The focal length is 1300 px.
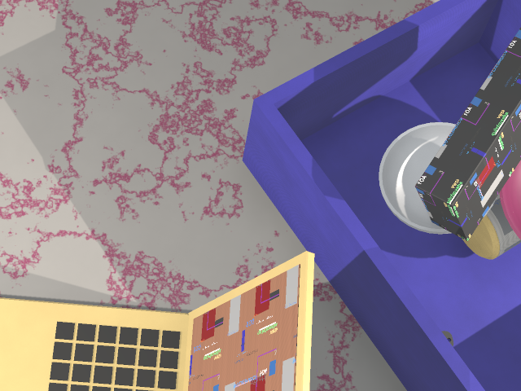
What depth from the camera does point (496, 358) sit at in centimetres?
120.5

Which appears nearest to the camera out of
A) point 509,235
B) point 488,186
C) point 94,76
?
point 488,186

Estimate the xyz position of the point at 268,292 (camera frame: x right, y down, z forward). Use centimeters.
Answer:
(0.6, 8.0, 107.6)

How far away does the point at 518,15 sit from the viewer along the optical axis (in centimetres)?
126.6

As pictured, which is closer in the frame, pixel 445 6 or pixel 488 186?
pixel 488 186

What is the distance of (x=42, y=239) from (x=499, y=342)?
437 mm

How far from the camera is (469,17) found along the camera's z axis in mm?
1277

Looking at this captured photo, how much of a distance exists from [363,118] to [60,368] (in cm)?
39.3

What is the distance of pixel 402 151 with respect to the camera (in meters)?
1.215

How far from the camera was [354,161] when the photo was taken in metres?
1.279

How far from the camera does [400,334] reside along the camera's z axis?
1133 mm

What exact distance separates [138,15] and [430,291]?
40.9 cm

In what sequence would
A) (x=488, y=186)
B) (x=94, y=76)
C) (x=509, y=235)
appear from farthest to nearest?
(x=94, y=76)
(x=509, y=235)
(x=488, y=186)

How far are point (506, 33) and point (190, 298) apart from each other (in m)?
0.415

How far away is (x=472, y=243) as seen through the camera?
4.053ft

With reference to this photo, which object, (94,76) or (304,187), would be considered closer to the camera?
(304,187)

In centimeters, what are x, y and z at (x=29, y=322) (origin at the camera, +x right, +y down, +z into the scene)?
(-20.7, 11.4, 116.6)

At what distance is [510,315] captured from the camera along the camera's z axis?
1225mm

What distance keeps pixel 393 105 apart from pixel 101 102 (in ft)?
0.960

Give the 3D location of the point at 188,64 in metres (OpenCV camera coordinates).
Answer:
(-0.073, -0.132, 1.312)

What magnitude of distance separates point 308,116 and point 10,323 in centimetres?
33.8

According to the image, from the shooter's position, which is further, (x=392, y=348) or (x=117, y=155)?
(x=117, y=155)

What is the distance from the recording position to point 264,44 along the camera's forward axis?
1.331 meters
